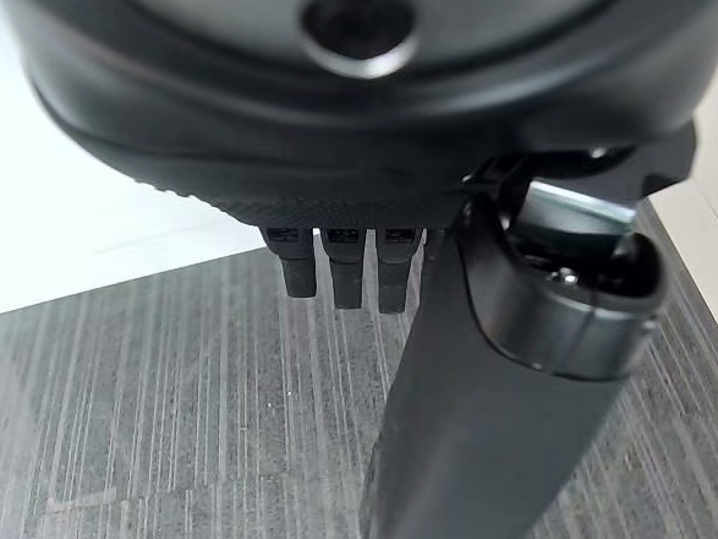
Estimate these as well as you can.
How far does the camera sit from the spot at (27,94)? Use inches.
The depth is 18.2 in.

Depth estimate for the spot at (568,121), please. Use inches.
It's roughly 2.1 in from the lens.

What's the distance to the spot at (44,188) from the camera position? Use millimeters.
That's 584 mm.

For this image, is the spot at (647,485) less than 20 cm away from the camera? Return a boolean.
false

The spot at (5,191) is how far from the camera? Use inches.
Its depth is about 22.9 in.

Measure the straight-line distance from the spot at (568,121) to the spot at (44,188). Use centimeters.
Looks like 73.0 cm.

